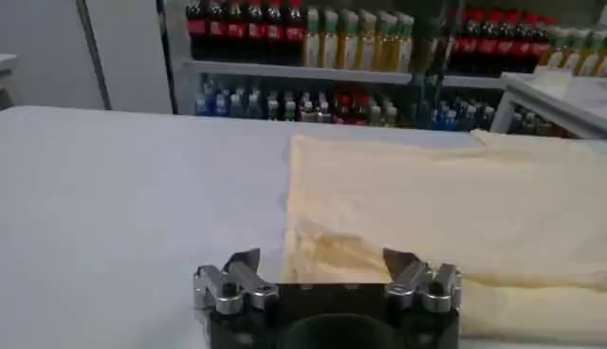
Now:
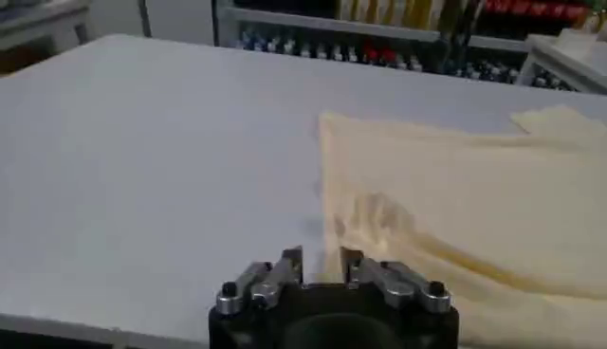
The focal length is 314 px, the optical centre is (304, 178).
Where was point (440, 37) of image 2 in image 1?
[412, 79]
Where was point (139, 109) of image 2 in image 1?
[7, 231]
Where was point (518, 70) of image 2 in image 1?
[494, 107]
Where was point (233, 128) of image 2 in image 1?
[155, 253]
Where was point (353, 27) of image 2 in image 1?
[321, 73]
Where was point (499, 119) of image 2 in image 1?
[518, 189]
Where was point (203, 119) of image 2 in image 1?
[109, 238]
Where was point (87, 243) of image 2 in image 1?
out of view
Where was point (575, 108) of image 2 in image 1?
[593, 161]
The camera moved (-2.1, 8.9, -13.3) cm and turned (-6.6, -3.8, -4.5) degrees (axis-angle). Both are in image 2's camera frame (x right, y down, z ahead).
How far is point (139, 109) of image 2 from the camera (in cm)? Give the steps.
In image 1: (7, 231)
Lens distortion: small
With the camera's turn undone = (7, 231) rotated by (6.6, 3.8, 4.5) degrees = (45, 171)
Shift in x = 45 - 139 = -94 px
Pixels from centre = 45 - 304 = -259 px
Depth = (focal length * move right - pixels from centre * move ahead) / shift = (314 * (-2.1) - (-259) * (-13.3)) / (-94) = (-659.4 - 3444.7) / (-94) = -4104.1 / (-94) = 43.7 cm
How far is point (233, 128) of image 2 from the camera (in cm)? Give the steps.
In image 1: (155, 253)
Lens distortion: small
With the camera's turn undone = (155, 253) rotated by (6.6, 3.8, 4.5) degrees = (178, 204)
Shift in y = 204 - 128 = 76 px
Pixels from centre = 204 - 178 = 26 px
Depth = (focal length * move down - pixels from centre * move ahead) / shift = (314 * 8.9 - 26 * (-13.3)) / 76 = (2794.6 - (-345.8)) / 76 = 3140.4 / 76 = 41.3 cm
